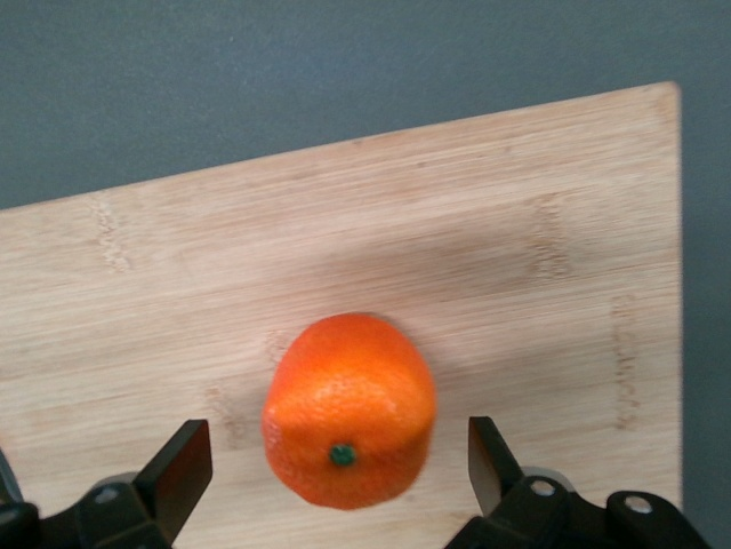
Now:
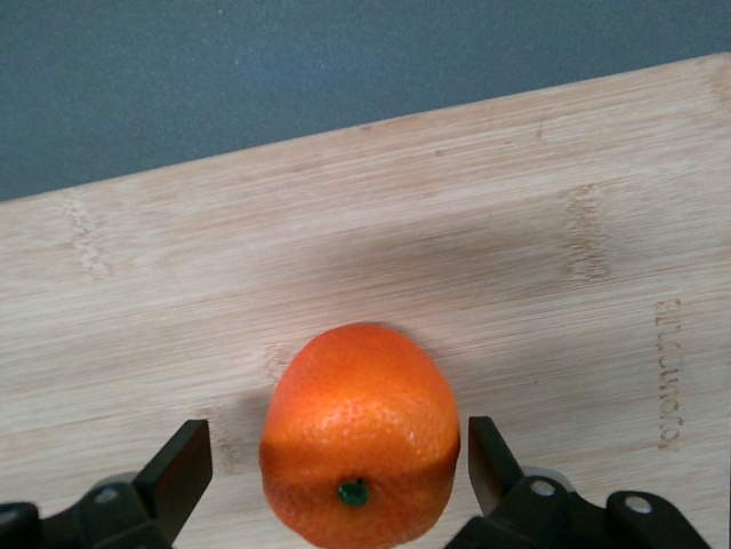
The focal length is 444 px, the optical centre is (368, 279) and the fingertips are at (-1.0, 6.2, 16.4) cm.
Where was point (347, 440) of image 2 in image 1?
[337, 408]
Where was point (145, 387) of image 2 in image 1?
[159, 369]
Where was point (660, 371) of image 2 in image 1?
[617, 358]
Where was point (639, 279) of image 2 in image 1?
[596, 277]
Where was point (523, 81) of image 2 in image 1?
[495, 103]
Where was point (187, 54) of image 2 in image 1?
[202, 75]
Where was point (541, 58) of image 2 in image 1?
[512, 83]
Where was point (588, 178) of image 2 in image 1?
[551, 188]
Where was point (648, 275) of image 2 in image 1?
[604, 273]
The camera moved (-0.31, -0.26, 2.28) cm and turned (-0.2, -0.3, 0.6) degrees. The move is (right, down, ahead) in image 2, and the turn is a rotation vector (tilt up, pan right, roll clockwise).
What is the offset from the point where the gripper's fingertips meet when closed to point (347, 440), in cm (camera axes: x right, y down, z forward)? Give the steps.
Match in image 1: (337, 408)
Lens distortion: small
Corrected for the turn = (337, 408) rotated by (0.2, 0.3, -0.6) degrees = (341, 407)
Parallax in y = 407 − 440 = -33 px
Pixels from centre = 407 − 279 = 128 px
Depth = (focal length × move down − pixels from centre × move ahead) ÷ parallax = (444 × (-0.26) − 128 × 2.28) ÷ (-33) = (-115.44 − 291.84) ÷ (-33) = -407.28 ÷ (-33) = 12.3 cm
Right of the camera = (x − centre x) × depth ÷ focal length = (347 − 368) × 12.3 ÷ 444 = -0.6 cm
Down from the camera = (y − centre y) × depth ÷ focal length = (440 − 279) × 12.3 ÷ 444 = 4.5 cm
Offset = (right, down, depth) − fingertips = (-0.6, 4.5, 12.3) − (-1.0, 6.2, 16.4) = (0.4, -1.7, -4.1) cm
Between the fingers? no
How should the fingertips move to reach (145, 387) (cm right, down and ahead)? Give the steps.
Match in image 1: (159, 369)
Lens distortion: small
Corrected for the turn = (159, 369) rotated by (0.2, 0.3, -0.6) degrees = (163, 369)
Parallax in x = 163 − 145 = 18 px
Pixels from centre = 163 − 368 = -205 px
Depth = (focal length × move right − pixels from centre × move ahead) ÷ parallax = (444 × (-0.31) − (-205) × 2.28) ÷ 18 = (-137.64 − (-467.4)) ÷ 18 = 329.76 ÷ 18 = 18.3 cm
Right of the camera = (x − centre x) × depth ÷ focal length = (145 − 368) × 18.3 ÷ 444 = -9.2 cm
Down from the camera = (y − centre y) × depth ÷ focal length = (387 − 279) × 18.3 ÷ 444 = 4.5 cm
Offset = (right, down, depth) − fingertips = (-9.2, 4.5, 18.3) − (-1.0, 6.2, 16.4) = (-8.2, -1.7, 1.9) cm
Between the fingers? no
